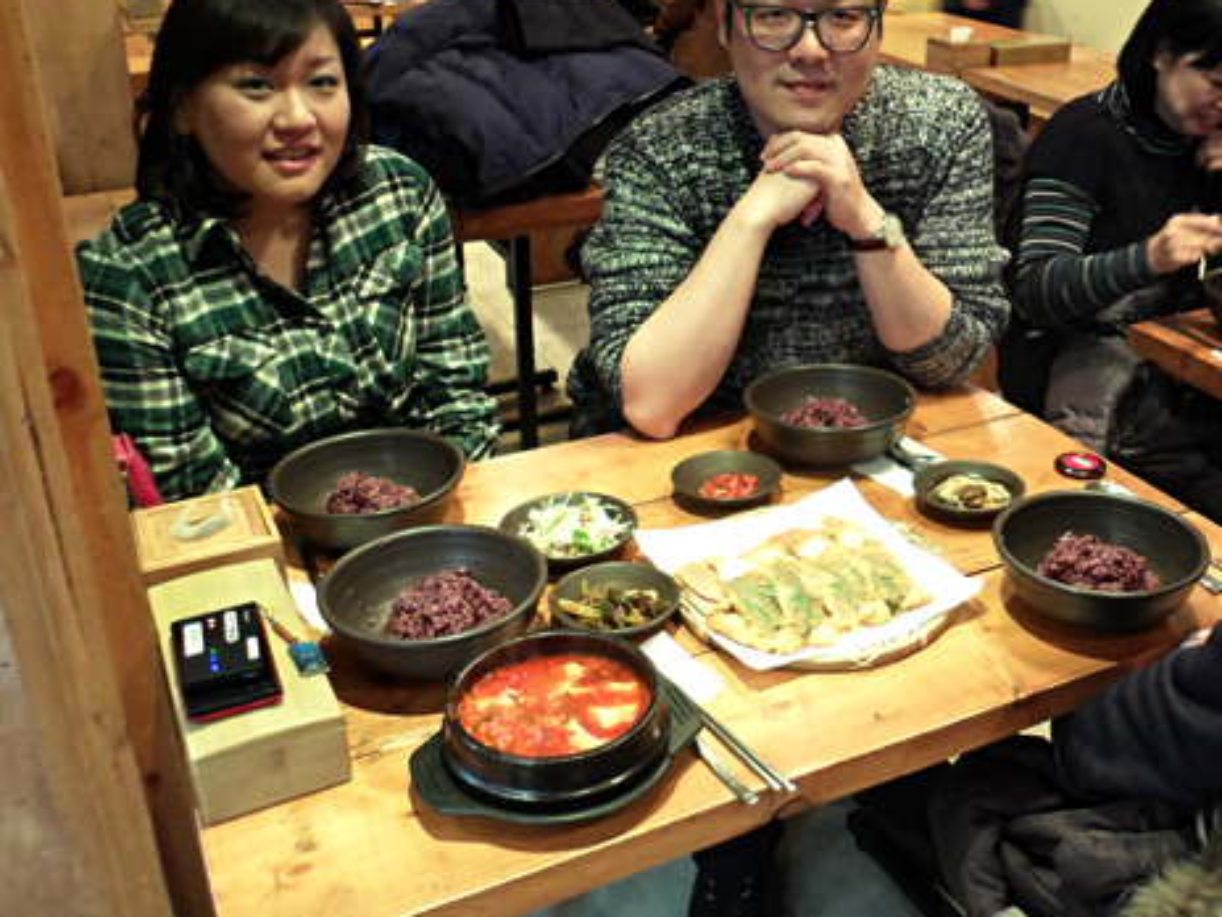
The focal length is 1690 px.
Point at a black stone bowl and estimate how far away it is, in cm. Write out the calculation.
Location: (409, 567)
Edge pixels: (322, 615), (543, 570)
Apparent span = √((543 − 322)² + (615 − 570)²) = 226 px
True span ≈ 18.0 cm
Distance from the camera = focal length × true span / apparent span = 1690 × 18.0 / 226 = 134.6 cm
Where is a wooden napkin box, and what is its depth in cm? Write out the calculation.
Location: (264, 731)
Edge pixels: (214, 567), (283, 799)
Apparent span = √((283 − 214)² + (799 − 567)²) = 242 px
True span ≈ 16.5 cm
Distance from the camera = focal length × true span / apparent span = 1690 × 16.5 / 242 = 115.2 cm
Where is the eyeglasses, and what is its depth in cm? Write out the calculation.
Location: (796, 22)
Edge pixels: (728, 3), (873, 27)
Apparent span = √((873 − 728)² + (27 − 3)²) = 147 px
True span ≈ 14.3 cm
Distance from the camera = focal length × true span / apparent span = 1690 × 14.3 / 147 = 164.4 cm
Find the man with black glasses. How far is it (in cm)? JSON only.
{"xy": [791, 227], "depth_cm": 176.5}
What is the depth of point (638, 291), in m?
1.695
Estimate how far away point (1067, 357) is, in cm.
211.0
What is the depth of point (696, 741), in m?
1.223
